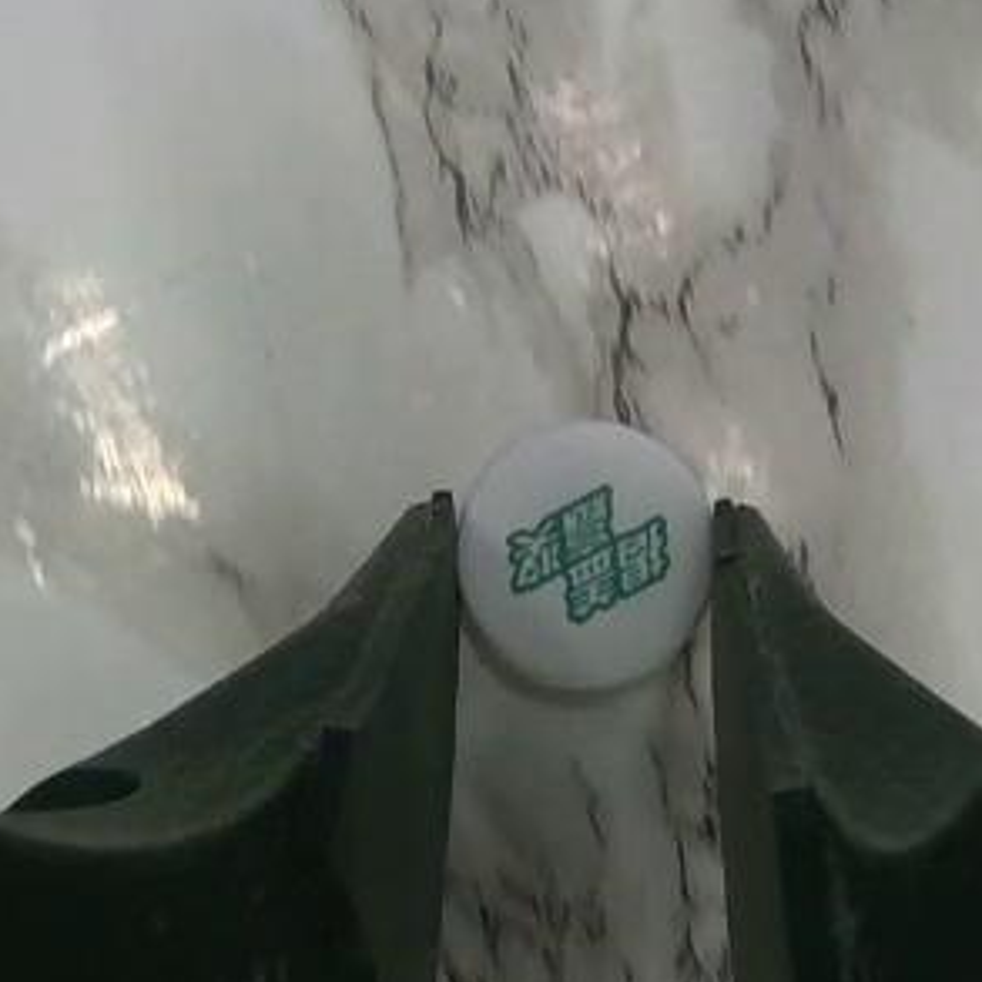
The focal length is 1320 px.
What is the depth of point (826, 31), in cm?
16.7
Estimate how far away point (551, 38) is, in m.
0.164
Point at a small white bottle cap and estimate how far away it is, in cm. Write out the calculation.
Pixel: (584, 524)
Opposite edges: (584, 423), (584, 688)
Size in the image = 688 - 423 = 265 px
Actual size ≈ 2.9 cm
Depth = focal length × actual size / size in the image = 1320 × 2.9 / 265 = 14.4 cm
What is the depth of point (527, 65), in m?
0.163
